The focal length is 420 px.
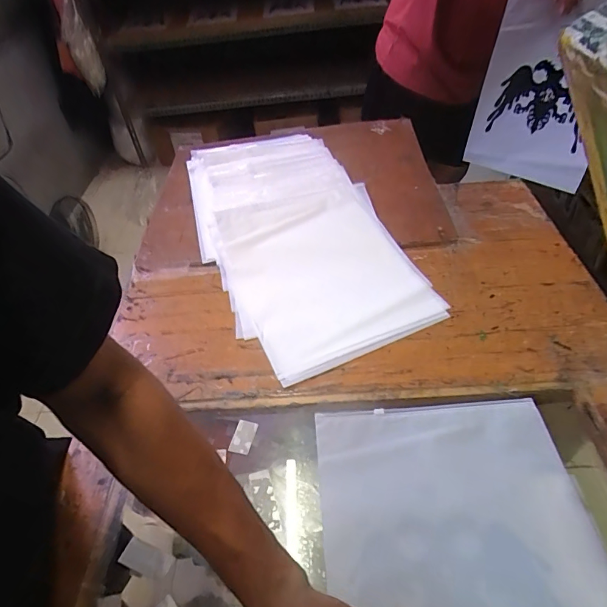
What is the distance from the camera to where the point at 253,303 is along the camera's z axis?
65.6 cm

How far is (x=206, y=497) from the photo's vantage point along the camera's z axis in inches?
13.61

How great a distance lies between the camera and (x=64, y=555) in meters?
0.442

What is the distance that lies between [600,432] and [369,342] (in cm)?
29.0

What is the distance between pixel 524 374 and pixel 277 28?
5.500 ft

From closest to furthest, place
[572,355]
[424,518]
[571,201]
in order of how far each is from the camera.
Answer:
1. [424,518]
2. [572,355]
3. [571,201]

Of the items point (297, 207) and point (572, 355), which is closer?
point (572, 355)

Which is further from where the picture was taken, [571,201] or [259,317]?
[571,201]

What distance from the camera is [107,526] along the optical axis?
457 mm

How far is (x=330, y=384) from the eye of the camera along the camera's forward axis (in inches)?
21.90

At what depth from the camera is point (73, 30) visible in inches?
64.47

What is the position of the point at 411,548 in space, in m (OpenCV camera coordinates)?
(0.109, 0.248, 0.422)

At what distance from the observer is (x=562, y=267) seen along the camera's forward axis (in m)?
0.661

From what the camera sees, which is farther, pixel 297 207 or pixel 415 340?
pixel 297 207

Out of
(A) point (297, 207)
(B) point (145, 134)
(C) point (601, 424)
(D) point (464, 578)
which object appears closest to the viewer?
(D) point (464, 578)

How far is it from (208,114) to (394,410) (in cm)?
191.3

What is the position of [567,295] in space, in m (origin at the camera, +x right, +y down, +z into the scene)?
(0.390, -0.011, 0.616)

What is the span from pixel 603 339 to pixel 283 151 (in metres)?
0.701

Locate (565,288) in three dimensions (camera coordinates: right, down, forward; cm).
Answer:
(39.4, -2.2, 62.6)

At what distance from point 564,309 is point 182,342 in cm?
56.1

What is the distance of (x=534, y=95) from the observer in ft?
2.904

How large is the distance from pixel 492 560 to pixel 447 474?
87mm

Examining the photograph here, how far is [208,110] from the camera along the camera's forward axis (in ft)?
6.590
